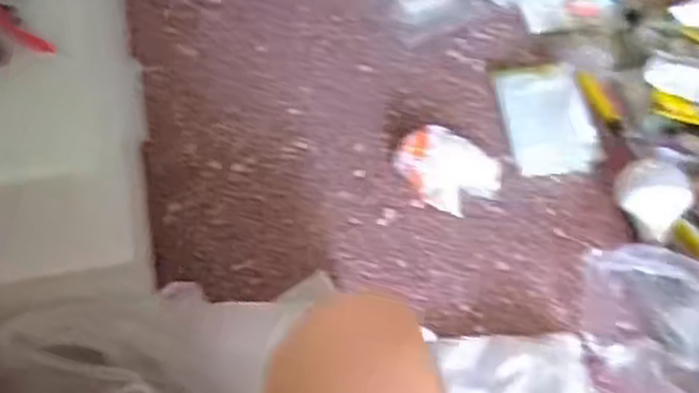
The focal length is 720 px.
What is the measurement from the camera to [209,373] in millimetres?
619

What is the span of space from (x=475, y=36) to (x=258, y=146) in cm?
44.4

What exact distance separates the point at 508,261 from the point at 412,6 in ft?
1.618

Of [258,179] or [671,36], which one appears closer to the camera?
[258,179]

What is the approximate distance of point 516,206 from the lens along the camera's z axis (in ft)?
3.472

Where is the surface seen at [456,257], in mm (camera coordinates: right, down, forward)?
(146, 85, 1001)

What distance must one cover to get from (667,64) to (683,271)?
1.193 ft

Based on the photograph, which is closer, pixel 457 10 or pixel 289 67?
pixel 289 67

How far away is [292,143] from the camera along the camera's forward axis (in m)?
1.071

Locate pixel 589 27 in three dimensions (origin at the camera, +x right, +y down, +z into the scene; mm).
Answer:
(414, -293, 1274)

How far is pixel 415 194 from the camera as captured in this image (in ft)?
3.390

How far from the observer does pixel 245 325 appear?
0.634 m

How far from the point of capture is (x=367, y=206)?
1.029 metres

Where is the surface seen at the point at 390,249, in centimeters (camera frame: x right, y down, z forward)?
(5.6, 7.3, 100.0)

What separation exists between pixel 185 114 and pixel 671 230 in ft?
2.329

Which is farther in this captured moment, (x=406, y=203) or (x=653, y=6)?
(x=653, y=6)

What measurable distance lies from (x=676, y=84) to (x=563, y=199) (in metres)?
0.269

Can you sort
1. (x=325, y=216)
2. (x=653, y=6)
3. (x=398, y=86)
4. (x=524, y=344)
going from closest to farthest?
(x=524, y=344)
(x=325, y=216)
(x=398, y=86)
(x=653, y=6)

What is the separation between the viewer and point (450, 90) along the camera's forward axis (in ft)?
3.747

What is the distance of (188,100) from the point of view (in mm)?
1087

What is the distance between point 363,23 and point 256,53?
19.3 cm

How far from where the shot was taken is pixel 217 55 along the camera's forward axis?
1.148m

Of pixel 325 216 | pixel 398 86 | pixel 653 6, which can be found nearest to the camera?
pixel 325 216
